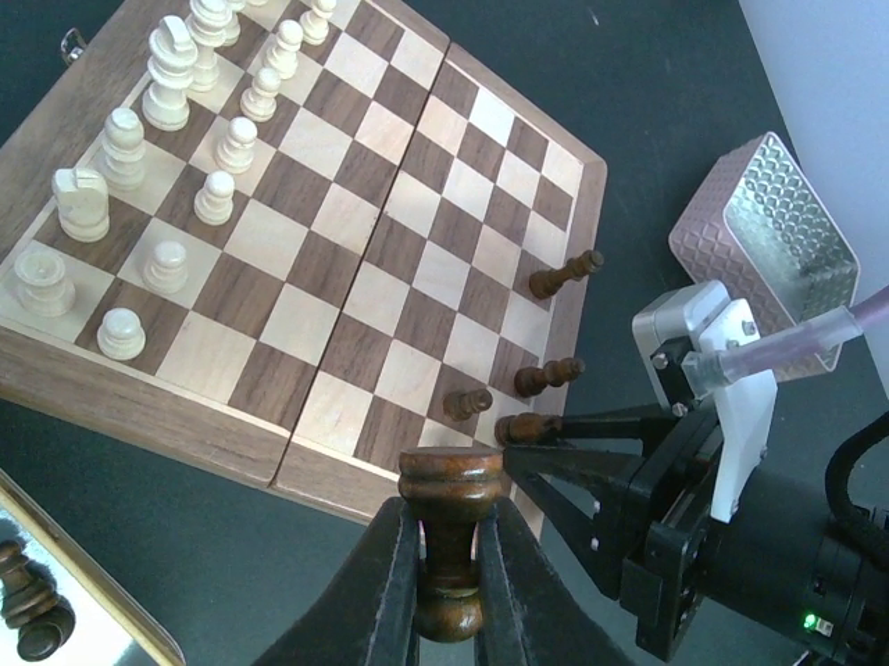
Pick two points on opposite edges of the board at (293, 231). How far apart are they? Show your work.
Actual span ≈ 23.4 cm
Opposite edges: (146, 123), (533, 408)
Apparent span = sqrt((533 - 146)^2 + (408 - 123)^2) = 481 px
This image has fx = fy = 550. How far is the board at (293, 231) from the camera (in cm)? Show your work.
Depth = focal length * actual span / apparent span = 550 * 23.4 / 481 = 26.8 cm
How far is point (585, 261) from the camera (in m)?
0.29
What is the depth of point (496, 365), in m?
0.30
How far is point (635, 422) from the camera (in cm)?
25.3
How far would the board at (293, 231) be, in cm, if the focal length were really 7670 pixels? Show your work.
Depth = focal length * actual span / apparent span = 7670 * 23.4 / 481 = 373.1 cm
